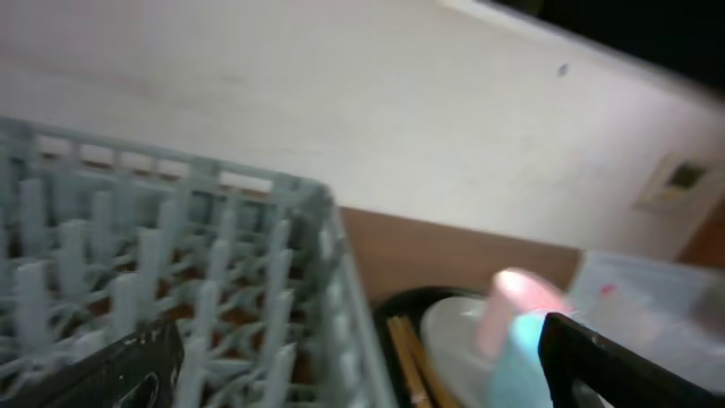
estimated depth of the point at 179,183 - 43.1 centimeters
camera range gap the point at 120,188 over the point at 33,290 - 18.5 centimeters
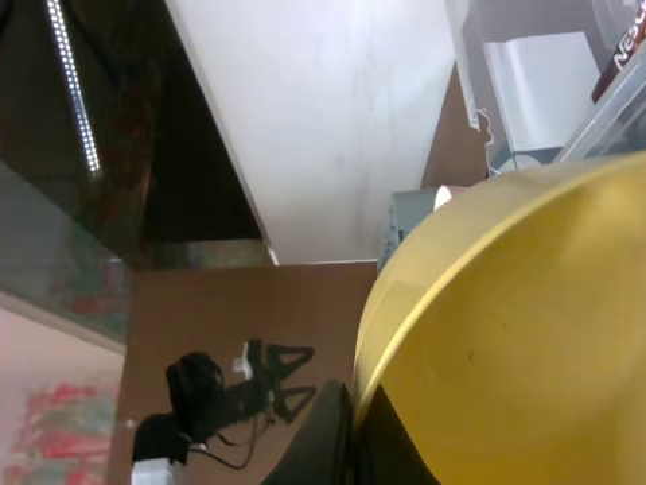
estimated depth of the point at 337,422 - 7.2 centimeters
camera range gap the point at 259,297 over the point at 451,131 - 52.5 centimeters
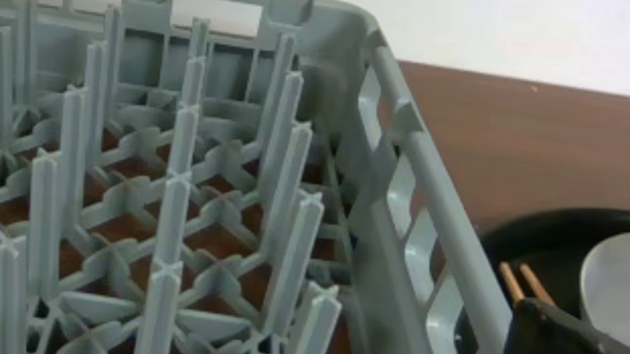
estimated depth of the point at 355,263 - 35.9 centimeters
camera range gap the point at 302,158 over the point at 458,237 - 5.8 centimeters
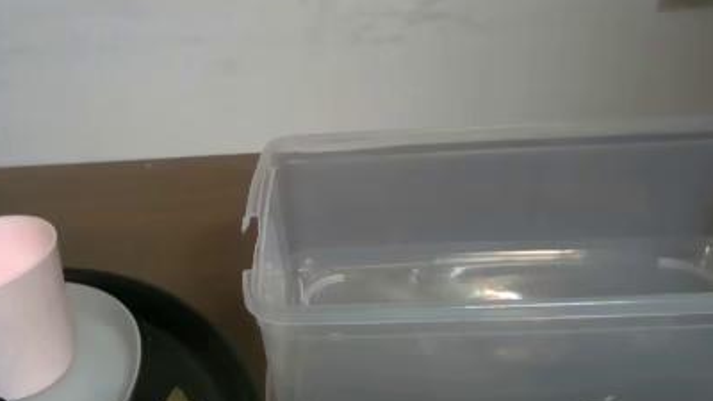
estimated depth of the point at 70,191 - 54.9 centimeters
